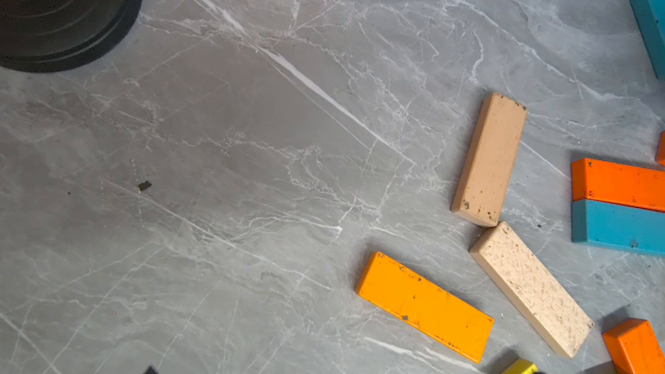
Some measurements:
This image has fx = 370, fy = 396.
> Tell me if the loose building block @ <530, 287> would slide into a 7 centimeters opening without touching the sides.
yes
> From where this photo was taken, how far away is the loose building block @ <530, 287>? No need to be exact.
~24 centimeters
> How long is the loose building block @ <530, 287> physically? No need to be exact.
~9 centimeters
